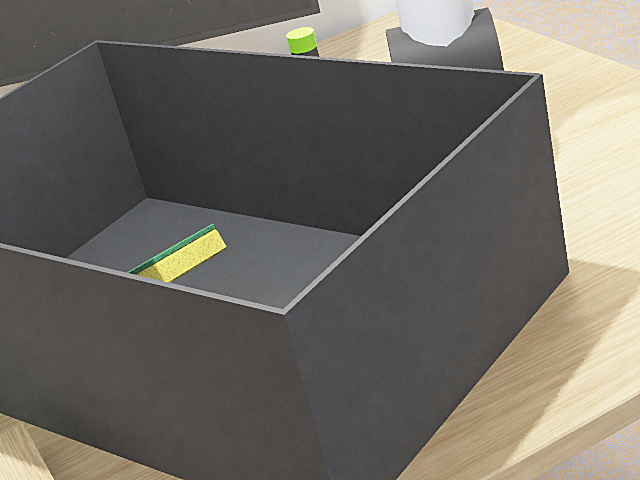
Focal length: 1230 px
- Any idea how far the sponge located at 182,256 is from the spot at pixel 471,318? Use a full sentence.
- As the crow flies, the sponge located at 182,256 to the spot at pixel 471,318 is 306 mm.
- Under 2000 mm from the camera, the sponge located at 182,256? Answer yes or no.
- yes
- How much more distant from the viewpoint is the spot at pixel 259,42 than the spot at pixel 537,222? Use a full sentence.
- The distance from the camera to the spot at pixel 259,42 exceeds that to the spot at pixel 537,222 by 737 mm.
- Tell me the distance from the viewpoint to the spot at pixel 619,426. Use a full sentence.
- From where the picture was taken, the spot at pixel 619,426 is about 1065 mm away.
- If I'm looking through this camera, how far away is the spot at pixel 380,417? Use a full sentence.
- As far as I can tell, the spot at pixel 380,417 is 998 mm from the camera.
- distance camera the spot at pixel 566,354
Use a full sentence.
- The spot at pixel 566,354 lies at roughly 1127 mm from the camera.
- From the camera, how far is the spot at pixel 89,290? Use a full sentence.
- The spot at pixel 89,290 appears at a camera distance of 1016 mm.
- How far into the scene is the spot at pixel 471,318, counting from the camera? Use a full sentence.
- From where the picture was taken, the spot at pixel 471,318 is about 1093 mm away.
